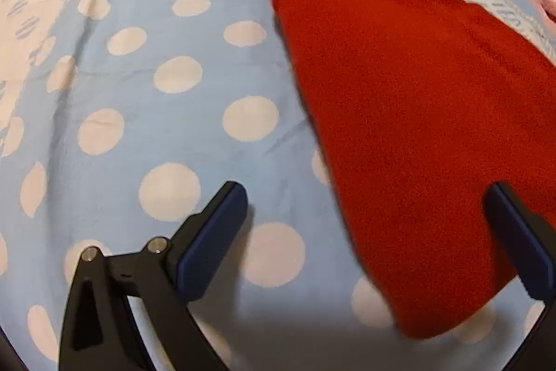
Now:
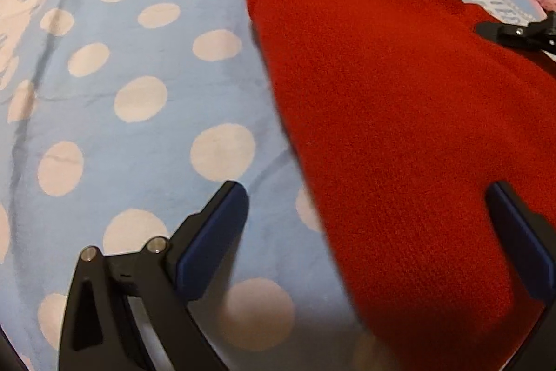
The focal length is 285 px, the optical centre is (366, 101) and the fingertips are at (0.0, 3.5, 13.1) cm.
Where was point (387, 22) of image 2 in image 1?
[392, 18]
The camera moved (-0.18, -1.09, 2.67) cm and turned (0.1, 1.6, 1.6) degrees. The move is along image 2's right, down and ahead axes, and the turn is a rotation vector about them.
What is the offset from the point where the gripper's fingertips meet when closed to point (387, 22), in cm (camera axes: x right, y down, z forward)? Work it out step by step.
Same point in image 1: (392, 18)
Lens distortion: small
With the camera's turn undone = (392, 18) rotated by (-0.1, -1.6, -1.6) degrees = (382, 18)
Disparity in x = 382 − 387 = -5 px, too small to triangulate
Estimated depth ≈ 14.1 cm
Right of the camera = (x − centre x) × depth / focal length = (387 − 366) × 14.1 / 285 = 1.0 cm
Down from the camera = (y − centre y) × depth / focal length = (22 − 101) × 14.1 / 285 = -3.9 cm
Offset = (right, down, depth) − fingertips = (1.0, -3.9, 14.1) − (0.0, 3.5, 13.1) = (1.0, -7.4, 1.0) cm
Between the fingers? no
